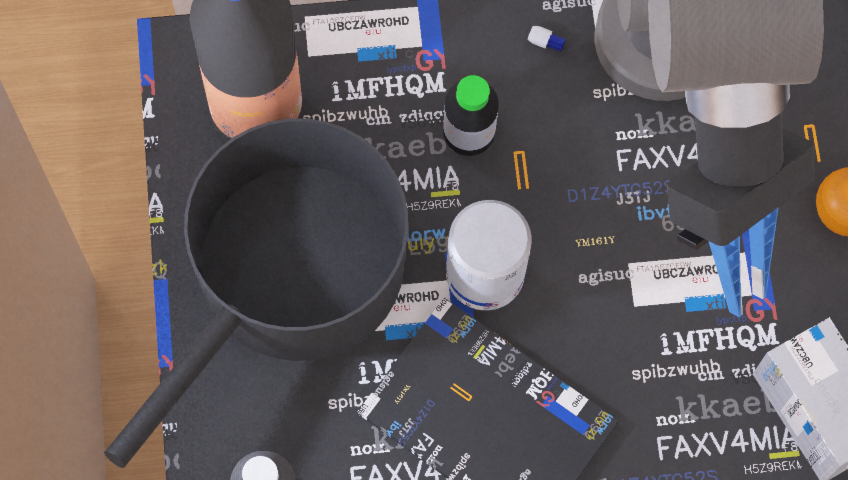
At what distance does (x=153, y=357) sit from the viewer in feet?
9.051

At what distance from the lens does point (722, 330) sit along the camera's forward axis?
189.1 centimetres

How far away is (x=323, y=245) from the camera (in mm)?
1907

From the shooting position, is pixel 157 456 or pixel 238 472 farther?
pixel 157 456

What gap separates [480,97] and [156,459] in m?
1.049

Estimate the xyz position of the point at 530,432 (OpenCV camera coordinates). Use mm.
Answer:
(98, 176, 1847)

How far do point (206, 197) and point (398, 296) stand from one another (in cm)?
20.3

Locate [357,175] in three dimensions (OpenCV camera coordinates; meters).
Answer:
(-0.063, -0.061, 1.910)

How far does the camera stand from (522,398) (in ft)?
6.094

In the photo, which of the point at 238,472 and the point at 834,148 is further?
the point at 834,148

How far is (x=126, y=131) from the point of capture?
2861mm

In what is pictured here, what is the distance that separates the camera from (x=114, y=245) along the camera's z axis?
2.808 meters

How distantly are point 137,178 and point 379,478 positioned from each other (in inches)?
43.45

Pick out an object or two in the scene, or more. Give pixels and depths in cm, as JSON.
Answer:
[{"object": "bottle", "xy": [470, 116], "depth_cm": 186.4}, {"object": "pot", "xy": [286, 252], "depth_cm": 190.5}]

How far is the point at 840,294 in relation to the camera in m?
1.904

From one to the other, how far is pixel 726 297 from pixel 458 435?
0.341 meters

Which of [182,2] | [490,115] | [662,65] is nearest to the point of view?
[662,65]

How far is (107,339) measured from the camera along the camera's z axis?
276.6cm
